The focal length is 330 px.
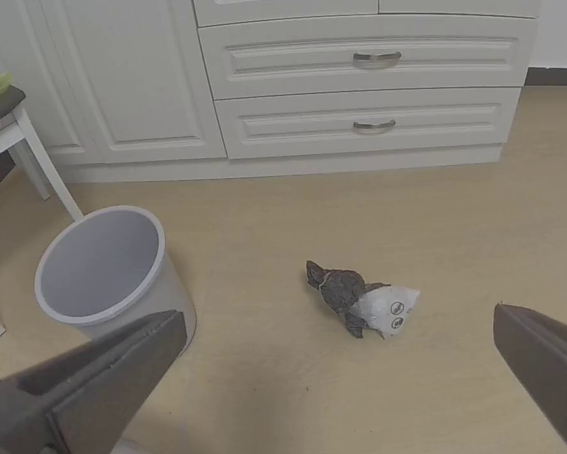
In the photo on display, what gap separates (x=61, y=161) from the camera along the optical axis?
3.158ft

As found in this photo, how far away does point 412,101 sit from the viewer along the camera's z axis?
72.1 cm

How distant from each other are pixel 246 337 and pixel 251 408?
5.23 inches

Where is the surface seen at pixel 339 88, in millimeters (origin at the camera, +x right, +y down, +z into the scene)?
(127, -318, 713)

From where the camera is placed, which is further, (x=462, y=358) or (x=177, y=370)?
(x=177, y=370)

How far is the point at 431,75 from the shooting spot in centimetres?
66.3

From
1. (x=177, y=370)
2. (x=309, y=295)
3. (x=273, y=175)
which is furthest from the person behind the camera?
(x=273, y=175)

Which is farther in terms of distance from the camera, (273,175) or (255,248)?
(273,175)

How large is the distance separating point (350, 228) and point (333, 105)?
300 mm

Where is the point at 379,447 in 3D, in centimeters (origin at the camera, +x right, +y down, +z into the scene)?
(13.7, 35.7, 48.1)

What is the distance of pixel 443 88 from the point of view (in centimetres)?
68.4

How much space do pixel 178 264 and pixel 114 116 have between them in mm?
431

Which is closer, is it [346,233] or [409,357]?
[409,357]

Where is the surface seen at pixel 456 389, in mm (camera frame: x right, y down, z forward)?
(284, 293, 511)

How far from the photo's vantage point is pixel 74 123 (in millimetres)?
848

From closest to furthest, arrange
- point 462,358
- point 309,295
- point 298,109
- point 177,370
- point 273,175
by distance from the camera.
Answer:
1. point 462,358
2. point 177,370
3. point 309,295
4. point 298,109
5. point 273,175

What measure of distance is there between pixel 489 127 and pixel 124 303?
0.907 m

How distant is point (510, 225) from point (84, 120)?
3.837ft

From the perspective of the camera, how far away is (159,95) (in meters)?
0.764

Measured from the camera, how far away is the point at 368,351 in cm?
58.9

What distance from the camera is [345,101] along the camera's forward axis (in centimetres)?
73.7

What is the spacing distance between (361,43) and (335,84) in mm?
115

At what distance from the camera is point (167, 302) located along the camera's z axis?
21.02 inches
